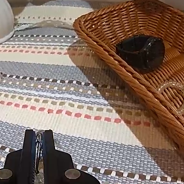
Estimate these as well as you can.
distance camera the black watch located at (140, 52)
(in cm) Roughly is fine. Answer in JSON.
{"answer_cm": 25}

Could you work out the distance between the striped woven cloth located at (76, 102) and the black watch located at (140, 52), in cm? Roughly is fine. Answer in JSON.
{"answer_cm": 11}

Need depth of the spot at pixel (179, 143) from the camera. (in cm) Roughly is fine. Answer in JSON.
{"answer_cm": 20}

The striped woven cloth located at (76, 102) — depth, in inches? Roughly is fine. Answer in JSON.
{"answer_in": 10}

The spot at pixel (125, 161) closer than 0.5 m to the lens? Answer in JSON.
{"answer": true}

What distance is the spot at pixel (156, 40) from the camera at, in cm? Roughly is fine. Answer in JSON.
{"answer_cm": 25}

